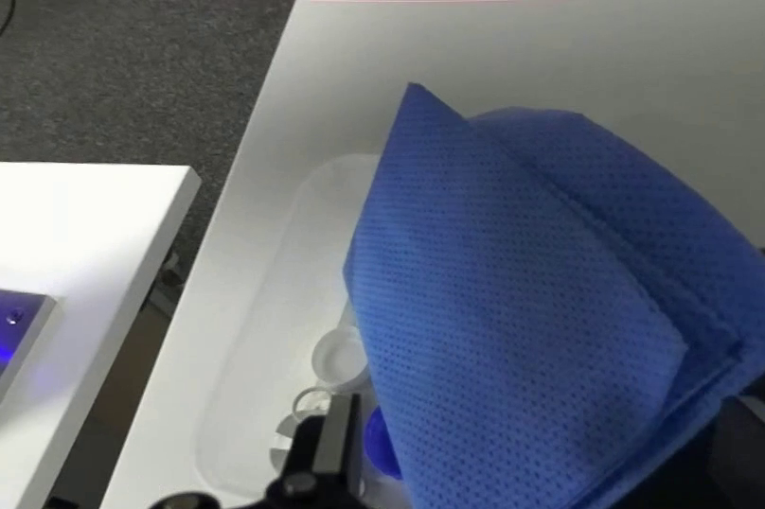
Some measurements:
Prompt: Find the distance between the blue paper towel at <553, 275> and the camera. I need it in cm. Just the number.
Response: 22.7

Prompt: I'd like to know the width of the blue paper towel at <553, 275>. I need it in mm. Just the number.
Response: 131

